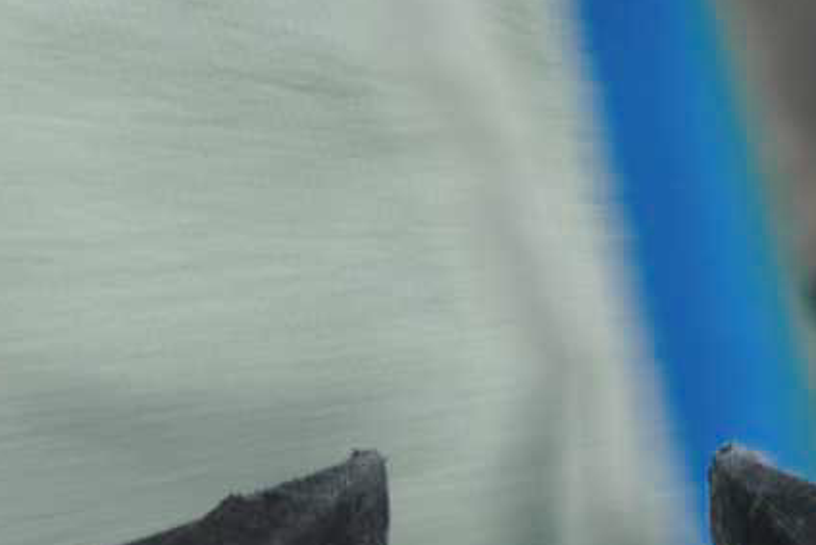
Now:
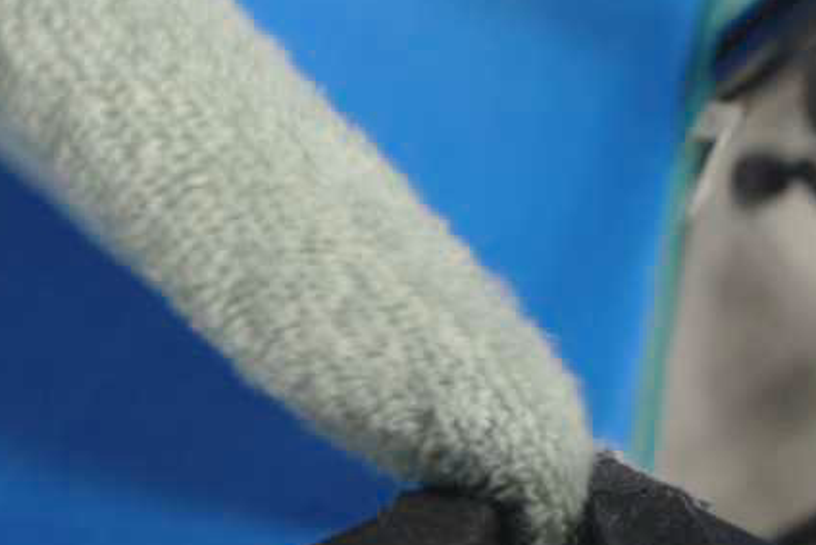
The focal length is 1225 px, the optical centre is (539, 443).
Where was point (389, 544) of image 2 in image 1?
on the gripper
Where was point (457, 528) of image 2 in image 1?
on the gripper
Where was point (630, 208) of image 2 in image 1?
out of view
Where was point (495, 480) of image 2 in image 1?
moved
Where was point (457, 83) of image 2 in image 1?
out of view
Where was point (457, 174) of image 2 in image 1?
out of view
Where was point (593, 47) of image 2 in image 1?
out of view
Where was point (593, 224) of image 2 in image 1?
out of view
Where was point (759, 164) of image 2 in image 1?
out of view
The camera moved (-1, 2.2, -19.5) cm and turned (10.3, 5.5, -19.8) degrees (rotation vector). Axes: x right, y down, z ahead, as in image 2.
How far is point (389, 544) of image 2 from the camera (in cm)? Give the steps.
In image 1: it moves with the camera, so can't triangulate
Depth ≈ 11.9 cm
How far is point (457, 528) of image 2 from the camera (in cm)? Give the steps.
In image 1: it moves with the camera, so can't triangulate
Depth ≈ 12.5 cm
